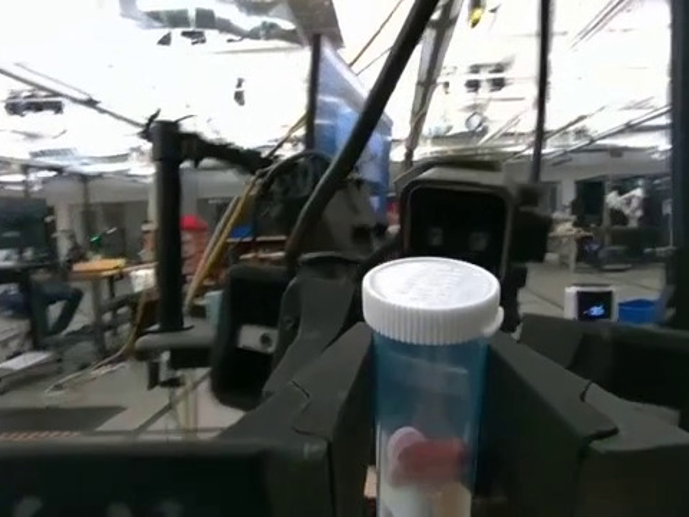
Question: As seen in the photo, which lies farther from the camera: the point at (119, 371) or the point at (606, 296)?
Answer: the point at (119, 371)

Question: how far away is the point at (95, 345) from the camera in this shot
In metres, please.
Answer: I'd estimate 4.08 m.

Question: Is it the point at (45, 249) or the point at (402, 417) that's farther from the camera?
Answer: The point at (45, 249) is farther.

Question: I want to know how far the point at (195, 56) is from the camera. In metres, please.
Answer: The camera is 4.15 m from the point at (195, 56).

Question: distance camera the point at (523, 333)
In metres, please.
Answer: It's about 0.15 m away.

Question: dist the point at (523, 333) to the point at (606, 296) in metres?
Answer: Estimated: 1.58 m.

